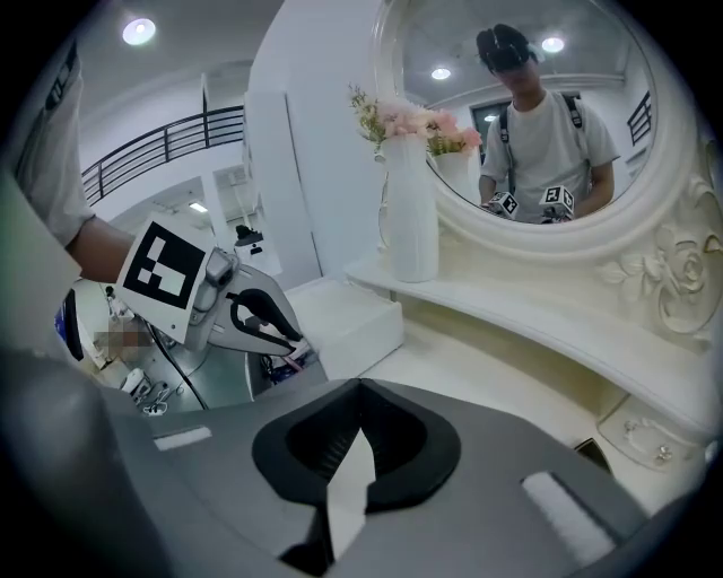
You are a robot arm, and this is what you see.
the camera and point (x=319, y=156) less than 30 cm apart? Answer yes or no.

no

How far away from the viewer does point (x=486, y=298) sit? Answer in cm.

20.9 cm

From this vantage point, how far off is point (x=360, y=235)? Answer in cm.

60.0 cm

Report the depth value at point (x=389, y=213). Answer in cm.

27.8 cm

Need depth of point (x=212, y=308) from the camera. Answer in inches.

5.3 in

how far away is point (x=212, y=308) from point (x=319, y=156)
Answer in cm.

78.0 cm

